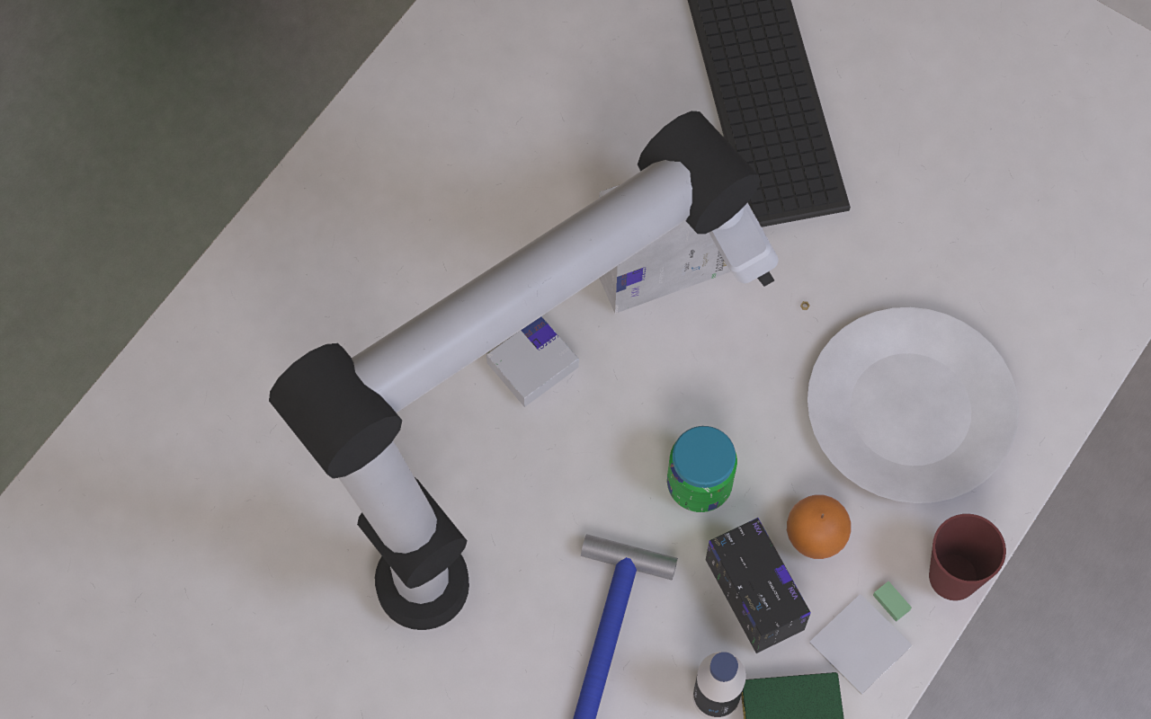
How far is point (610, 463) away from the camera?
8.546 ft

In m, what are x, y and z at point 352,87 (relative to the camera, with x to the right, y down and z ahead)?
(-0.285, -0.349, 2.802)

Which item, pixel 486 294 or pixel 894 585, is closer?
pixel 486 294

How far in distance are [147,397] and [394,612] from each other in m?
0.417

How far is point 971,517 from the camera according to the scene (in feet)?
8.101

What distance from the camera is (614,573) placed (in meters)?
2.532

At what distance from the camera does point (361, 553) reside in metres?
2.560

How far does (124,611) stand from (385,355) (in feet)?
2.443

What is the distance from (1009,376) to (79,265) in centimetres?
159.7

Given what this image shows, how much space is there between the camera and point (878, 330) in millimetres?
2657

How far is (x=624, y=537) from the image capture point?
8.429 feet

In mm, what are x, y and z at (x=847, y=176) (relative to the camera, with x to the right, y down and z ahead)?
(343, -231, 2756)

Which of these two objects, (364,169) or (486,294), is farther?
(364,169)

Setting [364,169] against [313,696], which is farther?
[364,169]

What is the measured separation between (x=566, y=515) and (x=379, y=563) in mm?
228

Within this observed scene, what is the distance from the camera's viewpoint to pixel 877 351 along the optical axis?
2.655m

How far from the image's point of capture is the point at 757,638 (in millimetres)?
2471
